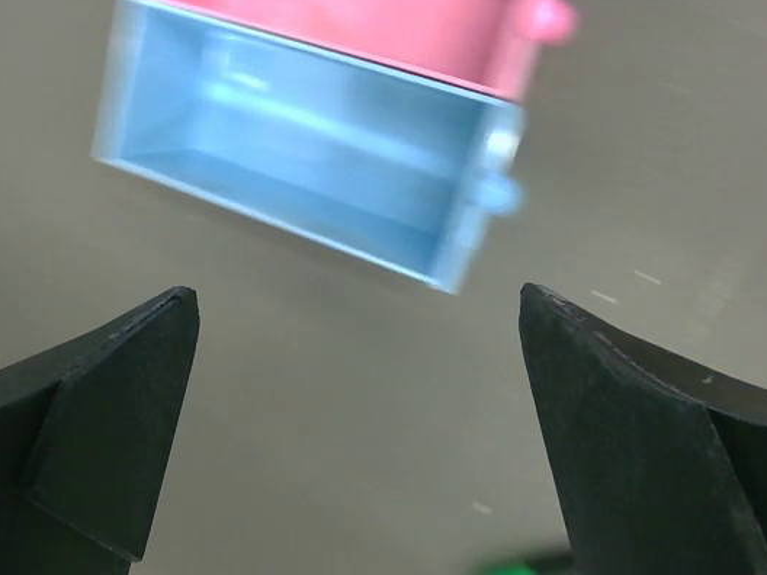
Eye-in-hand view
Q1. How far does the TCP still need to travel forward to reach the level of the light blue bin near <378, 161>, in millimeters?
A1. 133 millimeters in the pointing direction.

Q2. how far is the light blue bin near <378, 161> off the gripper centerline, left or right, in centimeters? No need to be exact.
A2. Estimate: 1 centimeter to the right.

